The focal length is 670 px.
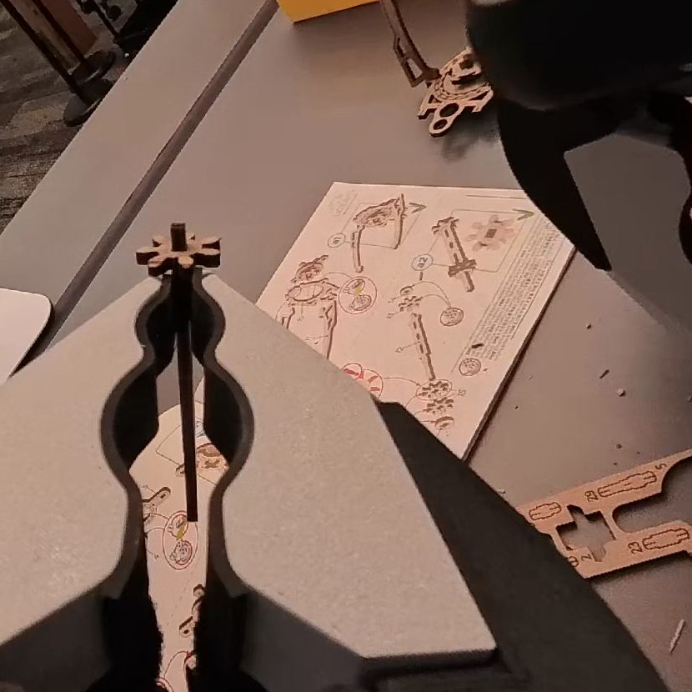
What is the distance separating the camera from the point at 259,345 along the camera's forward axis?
4.23 inches

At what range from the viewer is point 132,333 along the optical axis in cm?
10.5

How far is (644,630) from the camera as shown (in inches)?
8.70

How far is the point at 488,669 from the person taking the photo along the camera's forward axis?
2.71 inches

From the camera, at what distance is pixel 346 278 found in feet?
1.147

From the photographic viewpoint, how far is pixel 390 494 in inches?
3.34
